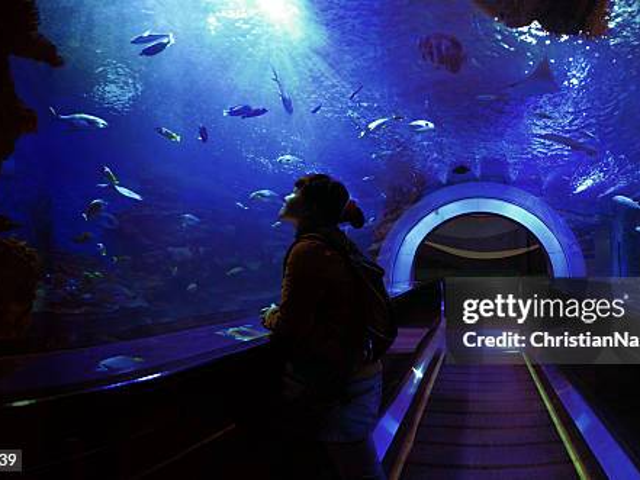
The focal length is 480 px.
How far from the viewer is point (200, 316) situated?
393cm

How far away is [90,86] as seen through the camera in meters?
25.7

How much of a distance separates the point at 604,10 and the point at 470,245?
2253cm

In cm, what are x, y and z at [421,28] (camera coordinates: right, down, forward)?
(197, -409, 922)

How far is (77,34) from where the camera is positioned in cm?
1809

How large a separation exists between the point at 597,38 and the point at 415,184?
7.70 m

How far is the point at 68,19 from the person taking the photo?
16.7 m

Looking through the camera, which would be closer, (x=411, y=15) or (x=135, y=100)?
(x=411, y=15)

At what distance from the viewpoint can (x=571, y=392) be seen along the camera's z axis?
13.3 feet

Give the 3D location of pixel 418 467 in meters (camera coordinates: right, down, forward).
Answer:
(0.65, 1.50, 3.15)

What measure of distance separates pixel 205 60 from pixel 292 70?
25.7 ft

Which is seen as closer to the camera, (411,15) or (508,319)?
(411,15)

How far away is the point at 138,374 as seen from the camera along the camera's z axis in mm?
1453

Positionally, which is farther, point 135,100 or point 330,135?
point 135,100

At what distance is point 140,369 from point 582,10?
367 inches

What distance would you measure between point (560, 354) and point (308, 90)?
451 inches

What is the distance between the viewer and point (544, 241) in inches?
584

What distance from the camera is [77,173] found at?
35976 mm

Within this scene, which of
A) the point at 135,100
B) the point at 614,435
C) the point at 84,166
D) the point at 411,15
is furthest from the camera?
the point at 84,166

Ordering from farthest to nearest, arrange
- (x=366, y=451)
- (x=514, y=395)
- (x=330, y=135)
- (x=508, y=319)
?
(x=330, y=135) > (x=508, y=319) > (x=514, y=395) > (x=366, y=451)

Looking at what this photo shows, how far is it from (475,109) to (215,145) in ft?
96.3

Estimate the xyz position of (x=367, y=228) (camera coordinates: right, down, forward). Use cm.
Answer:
(186, -44, 1844)

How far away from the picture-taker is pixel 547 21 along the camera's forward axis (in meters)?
8.04
